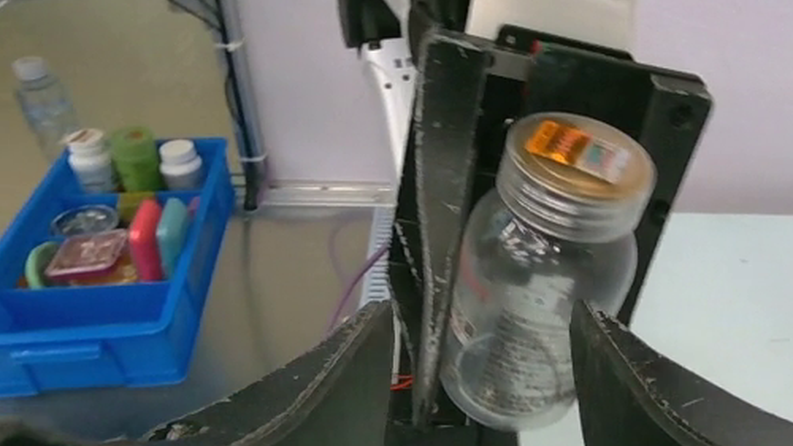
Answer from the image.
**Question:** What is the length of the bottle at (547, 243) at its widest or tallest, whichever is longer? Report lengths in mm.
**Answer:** Approximately 98 mm

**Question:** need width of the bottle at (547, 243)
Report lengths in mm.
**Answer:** Approximately 47 mm

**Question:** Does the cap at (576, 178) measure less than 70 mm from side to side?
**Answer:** Yes

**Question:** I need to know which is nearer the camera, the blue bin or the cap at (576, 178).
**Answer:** The cap

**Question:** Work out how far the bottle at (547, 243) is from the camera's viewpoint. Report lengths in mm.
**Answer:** Approximately 161 mm

